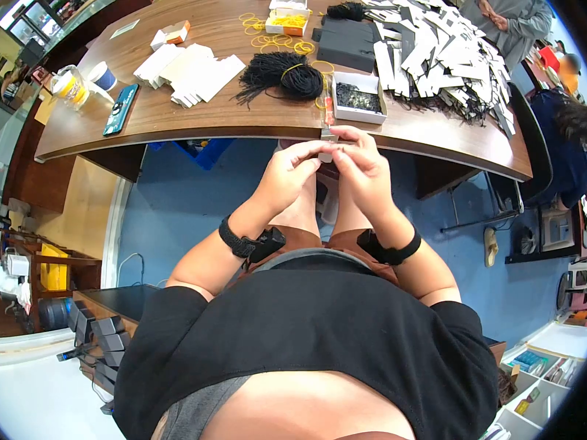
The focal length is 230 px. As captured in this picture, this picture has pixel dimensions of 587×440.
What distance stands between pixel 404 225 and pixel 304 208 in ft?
0.862

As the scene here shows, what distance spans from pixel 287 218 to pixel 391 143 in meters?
0.274

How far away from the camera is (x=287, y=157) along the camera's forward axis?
290 mm

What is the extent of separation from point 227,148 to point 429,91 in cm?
99.1

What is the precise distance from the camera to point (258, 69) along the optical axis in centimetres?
37.9

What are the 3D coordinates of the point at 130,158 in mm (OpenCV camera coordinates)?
(-942, -359, 1032)

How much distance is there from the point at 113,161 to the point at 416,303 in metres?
1.489

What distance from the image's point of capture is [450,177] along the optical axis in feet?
3.141

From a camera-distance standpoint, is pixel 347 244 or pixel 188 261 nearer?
pixel 188 261

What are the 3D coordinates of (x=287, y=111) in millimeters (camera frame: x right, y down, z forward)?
(-8, -205, 394)

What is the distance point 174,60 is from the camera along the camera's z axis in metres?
0.394

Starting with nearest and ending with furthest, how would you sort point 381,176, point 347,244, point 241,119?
point 381,176 → point 241,119 → point 347,244

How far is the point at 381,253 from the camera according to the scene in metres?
0.349

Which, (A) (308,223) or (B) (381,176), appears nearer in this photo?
(B) (381,176)

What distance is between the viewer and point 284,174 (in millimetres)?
281

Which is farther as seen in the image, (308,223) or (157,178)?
(157,178)

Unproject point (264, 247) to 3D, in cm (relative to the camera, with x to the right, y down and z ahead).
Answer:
(-4.7, 4.4, 36.1)

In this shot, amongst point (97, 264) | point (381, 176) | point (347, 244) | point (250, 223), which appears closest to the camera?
point (381, 176)

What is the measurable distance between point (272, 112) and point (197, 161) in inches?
33.77

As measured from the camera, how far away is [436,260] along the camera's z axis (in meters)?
0.321

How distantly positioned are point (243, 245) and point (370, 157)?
216 millimetres

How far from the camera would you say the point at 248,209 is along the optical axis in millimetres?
300

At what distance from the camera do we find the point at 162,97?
41.0 centimetres
